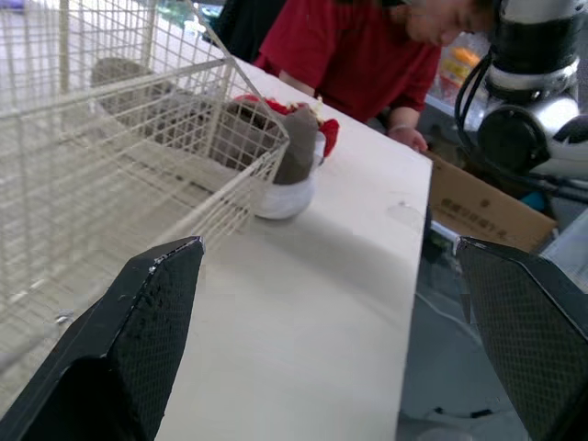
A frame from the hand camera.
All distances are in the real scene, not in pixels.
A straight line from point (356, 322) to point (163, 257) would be 0.273 meters long.
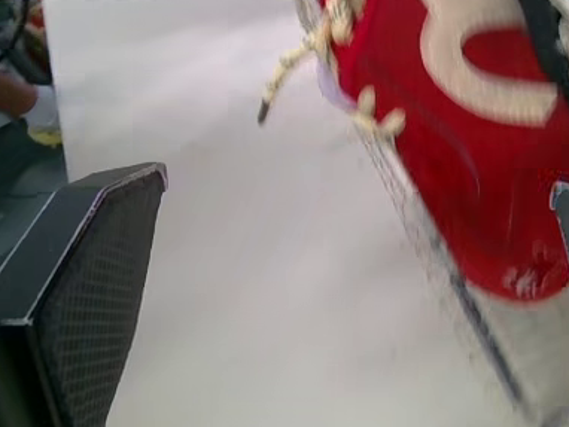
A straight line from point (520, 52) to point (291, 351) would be 0.179 meters long.
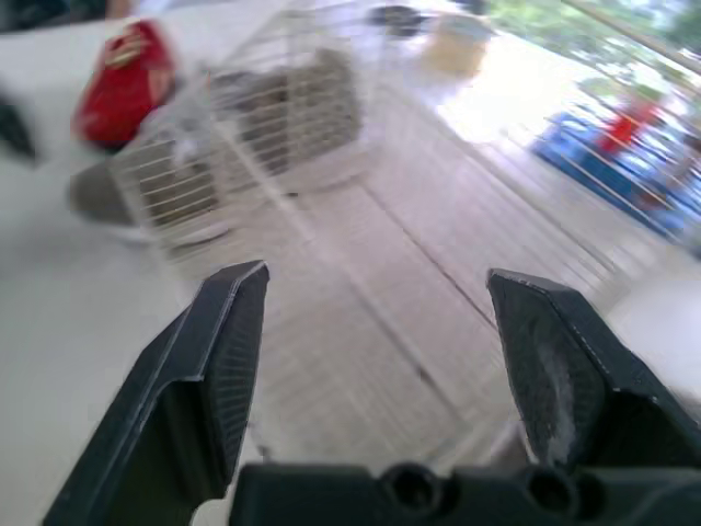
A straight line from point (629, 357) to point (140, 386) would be 0.072 meters long.
